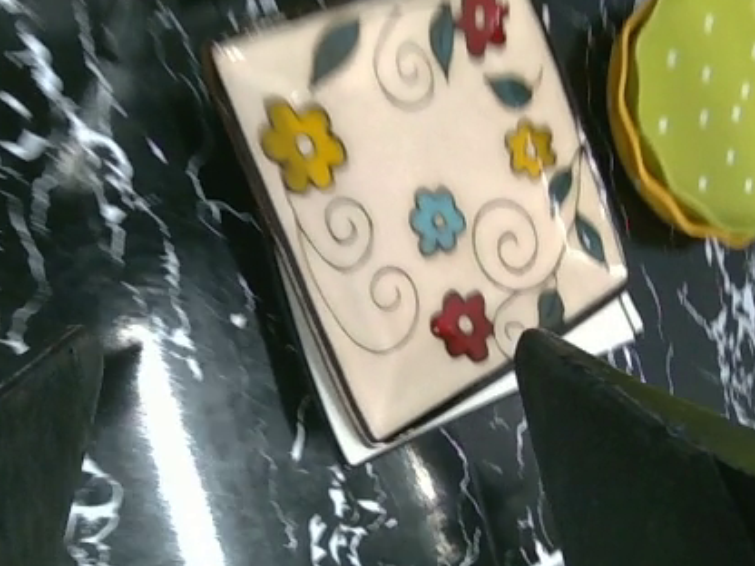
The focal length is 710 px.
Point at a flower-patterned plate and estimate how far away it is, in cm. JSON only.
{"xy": [407, 138], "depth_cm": 37.3}
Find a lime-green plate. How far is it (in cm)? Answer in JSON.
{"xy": [739, 75], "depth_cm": 50.7}
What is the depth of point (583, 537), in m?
0.115
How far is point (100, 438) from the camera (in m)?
0.332
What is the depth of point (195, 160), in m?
0.365
